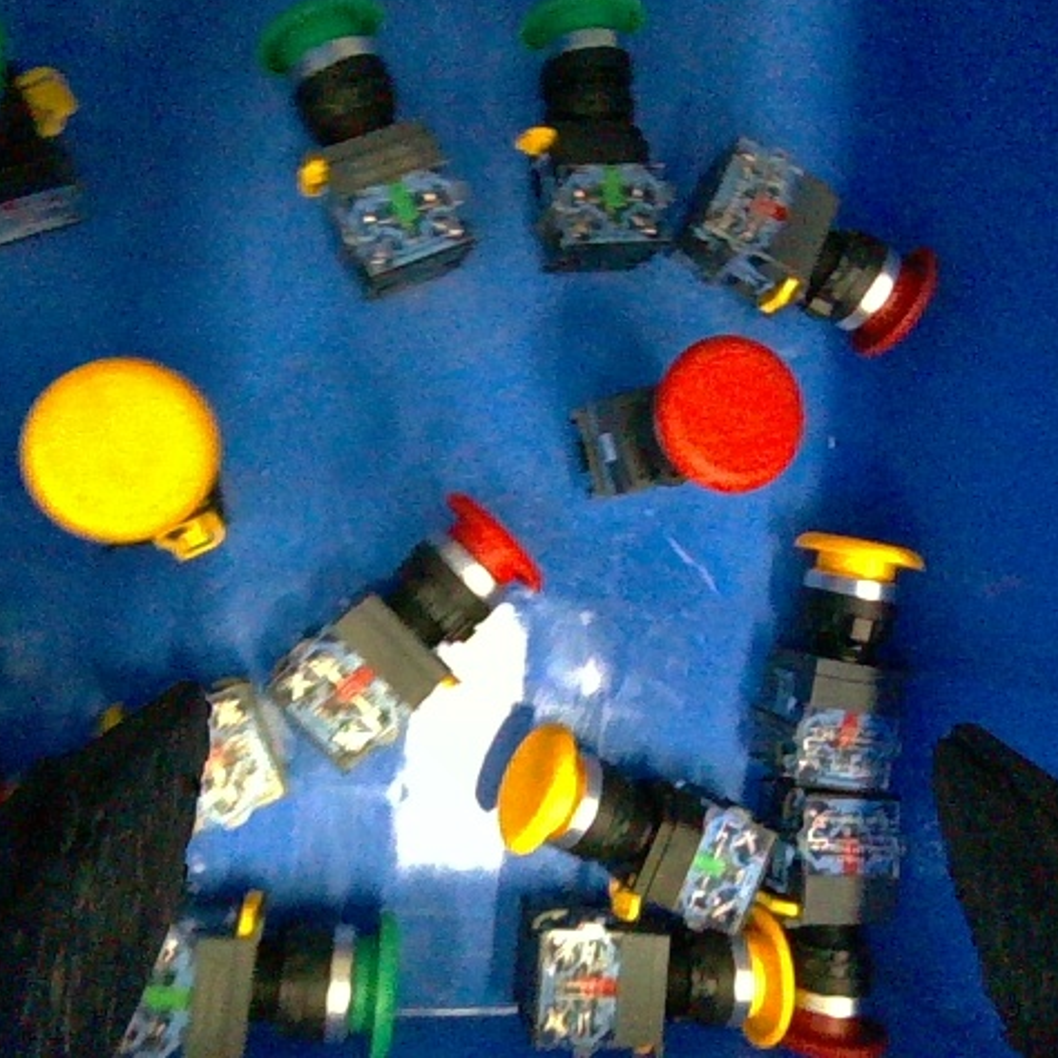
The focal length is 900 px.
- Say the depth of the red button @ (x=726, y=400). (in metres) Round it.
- 0.22 metres.
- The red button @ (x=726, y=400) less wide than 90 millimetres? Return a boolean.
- True
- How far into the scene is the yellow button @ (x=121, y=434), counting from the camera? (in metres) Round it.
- 0.18 metres.
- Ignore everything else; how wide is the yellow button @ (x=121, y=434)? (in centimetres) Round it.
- 4 centimetres.
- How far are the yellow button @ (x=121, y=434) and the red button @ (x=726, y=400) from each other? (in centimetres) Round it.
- 14 centimetres.
